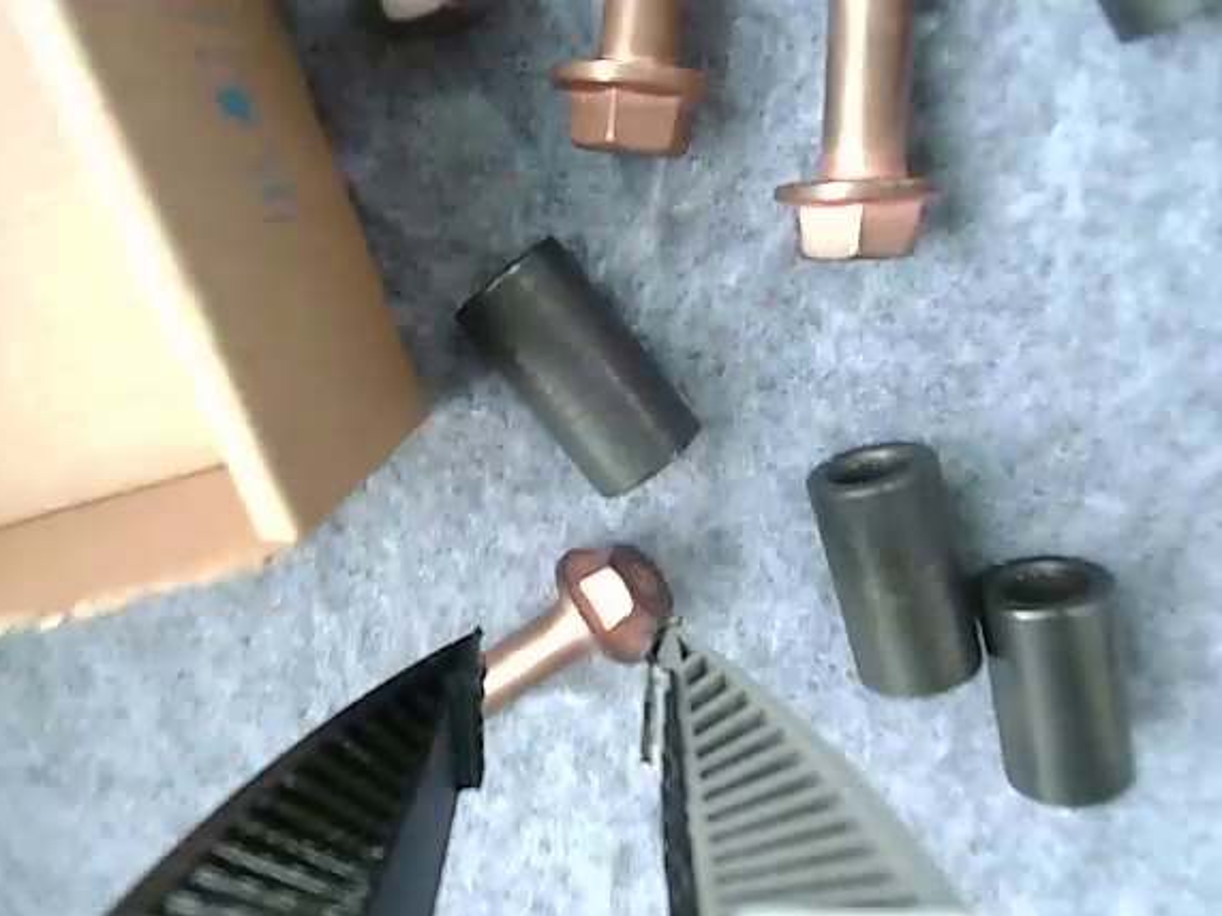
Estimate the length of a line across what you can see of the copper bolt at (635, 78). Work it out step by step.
Physical size ≈ 1.7 cm
Endpoints: (555, 78), (703, 78)
Size in pixels = 703 − 555 = 148 px
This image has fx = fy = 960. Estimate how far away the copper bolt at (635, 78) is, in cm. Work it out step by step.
Depth = focal length × physical size ÷ size in pixels = 960 × 1.7 ÷ 148 = 11.0 cm
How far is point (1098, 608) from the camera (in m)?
0.129
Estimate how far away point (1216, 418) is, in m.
0.130
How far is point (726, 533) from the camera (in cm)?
15.0
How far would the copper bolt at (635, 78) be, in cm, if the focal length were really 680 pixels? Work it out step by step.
Depth = focal length × physical size ÷ size in pixels = 680 × 1.7 ÷ 148 = 7.8 cm
